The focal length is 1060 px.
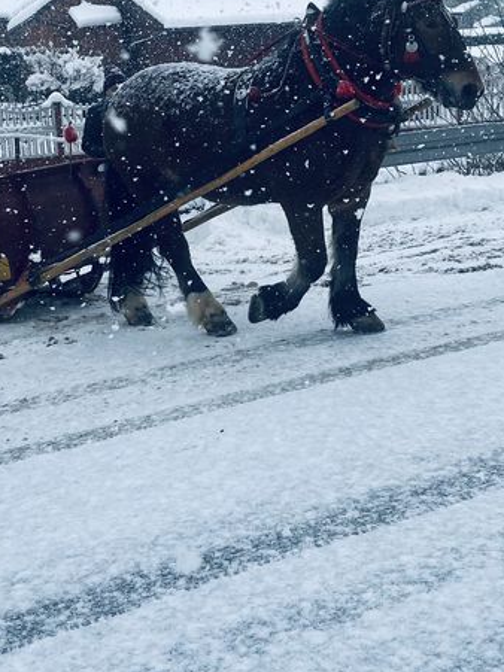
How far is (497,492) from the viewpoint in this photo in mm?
3258

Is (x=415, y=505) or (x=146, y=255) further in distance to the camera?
(x=146, y=255)

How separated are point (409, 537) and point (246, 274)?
4.94m

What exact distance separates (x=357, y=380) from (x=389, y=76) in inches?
62.4

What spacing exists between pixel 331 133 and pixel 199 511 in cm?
265

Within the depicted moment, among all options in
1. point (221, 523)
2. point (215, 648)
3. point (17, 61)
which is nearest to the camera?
point (215, 648)

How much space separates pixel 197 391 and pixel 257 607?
200 centimetres

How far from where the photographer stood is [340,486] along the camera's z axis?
339 centimetres

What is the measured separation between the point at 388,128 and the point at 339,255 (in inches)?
28.1

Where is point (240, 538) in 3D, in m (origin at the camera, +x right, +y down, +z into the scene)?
(-0.03, 0.56, 3.07)

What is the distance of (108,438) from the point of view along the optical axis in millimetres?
4052

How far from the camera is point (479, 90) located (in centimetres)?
515

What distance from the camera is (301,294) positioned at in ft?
18.7

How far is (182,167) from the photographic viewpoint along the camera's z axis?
605 centimetres

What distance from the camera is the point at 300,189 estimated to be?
5434 mm

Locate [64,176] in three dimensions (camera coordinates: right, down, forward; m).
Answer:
(-1.18, -1.01, 6.56)

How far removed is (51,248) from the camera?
6542 millimetres

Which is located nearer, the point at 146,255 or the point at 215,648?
the point at 215,648

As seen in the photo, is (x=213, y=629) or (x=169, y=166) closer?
(x=213, y=629)

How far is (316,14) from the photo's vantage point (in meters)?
5.38

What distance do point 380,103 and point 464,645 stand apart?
327cm

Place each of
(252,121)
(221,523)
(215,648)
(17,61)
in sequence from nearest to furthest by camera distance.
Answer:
(215,648) < (221,523) < (252,121) < (17,61)

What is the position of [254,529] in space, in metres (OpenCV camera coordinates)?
(0.00, 0.54, 3.12)
